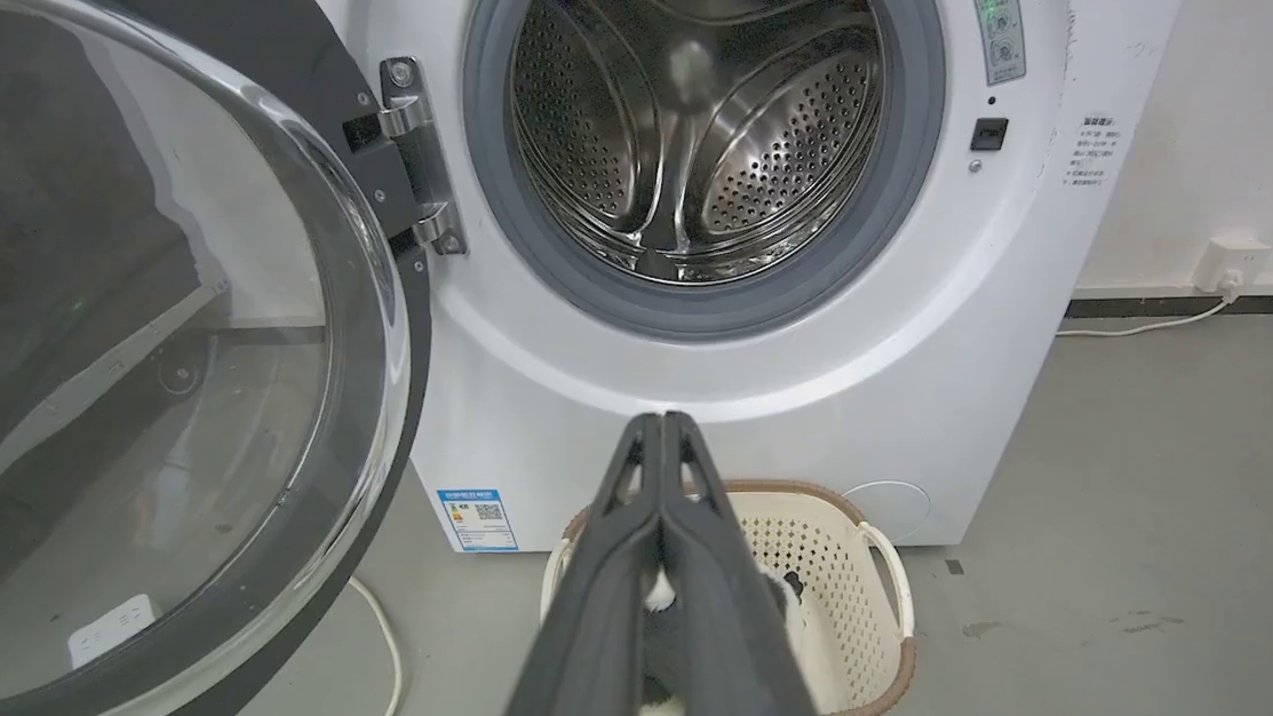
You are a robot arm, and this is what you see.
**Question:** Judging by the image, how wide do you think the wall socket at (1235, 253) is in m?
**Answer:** 0.105m

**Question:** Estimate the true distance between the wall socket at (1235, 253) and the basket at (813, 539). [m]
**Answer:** 1.006m

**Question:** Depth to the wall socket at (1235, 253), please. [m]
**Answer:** 0.936m

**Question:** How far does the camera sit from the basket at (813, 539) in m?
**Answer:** 0.582m

